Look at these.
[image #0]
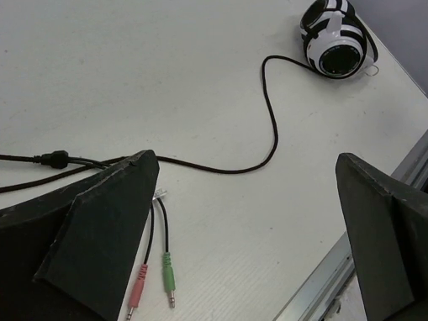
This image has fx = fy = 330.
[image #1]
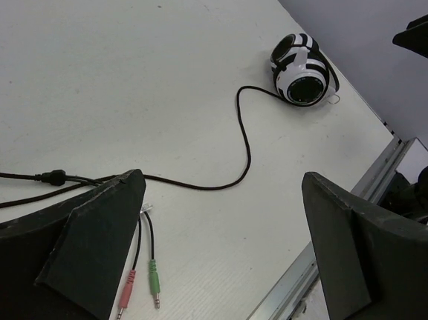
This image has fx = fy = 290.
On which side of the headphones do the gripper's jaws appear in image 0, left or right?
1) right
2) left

2)

